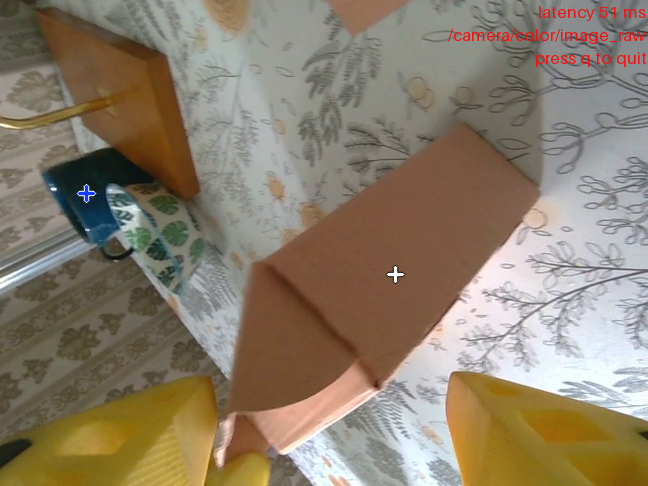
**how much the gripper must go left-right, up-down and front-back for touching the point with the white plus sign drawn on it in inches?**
right 0.7, up 0.8, forward 0.9

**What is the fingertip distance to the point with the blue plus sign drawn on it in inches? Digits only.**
15.1

